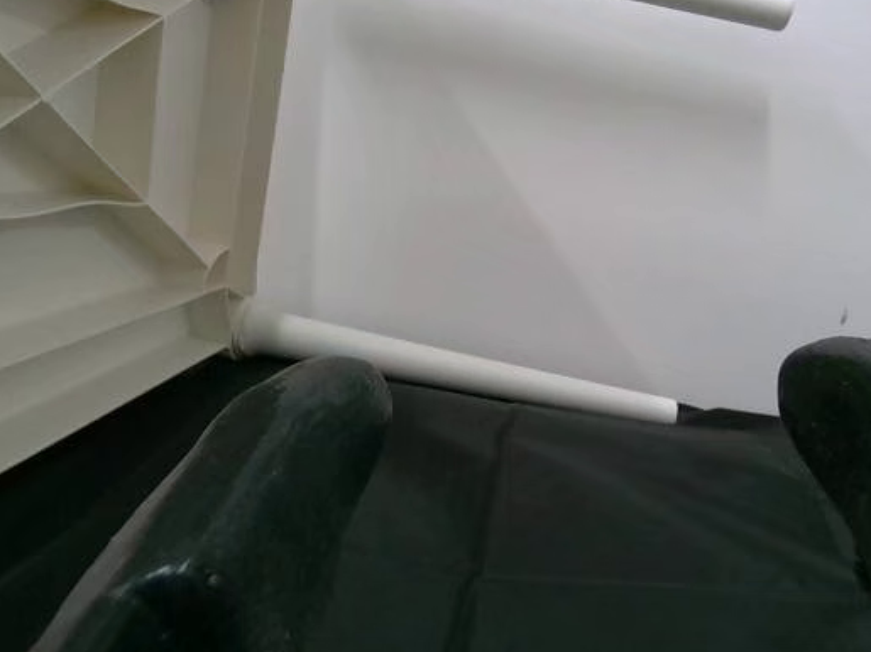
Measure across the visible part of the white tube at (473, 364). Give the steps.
True size ≈ 37.2 cm
Edges: (234, 324), (669, 398)
Size in pixels = √((669 − 234)² + (398 − 324)²) = 441 px
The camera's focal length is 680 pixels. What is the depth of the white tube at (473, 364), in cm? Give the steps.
Depth = focal length × true size / size in pixels = 680 × 37.2 / 441 = 57.4 cm
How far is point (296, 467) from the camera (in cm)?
7.0
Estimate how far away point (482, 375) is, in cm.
56.0
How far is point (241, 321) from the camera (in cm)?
57.9
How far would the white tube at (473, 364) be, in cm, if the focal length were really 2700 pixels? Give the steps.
Depth = focal length × true size / size in pixels = 2700 × 37.2 / 441 = 227.8 cm
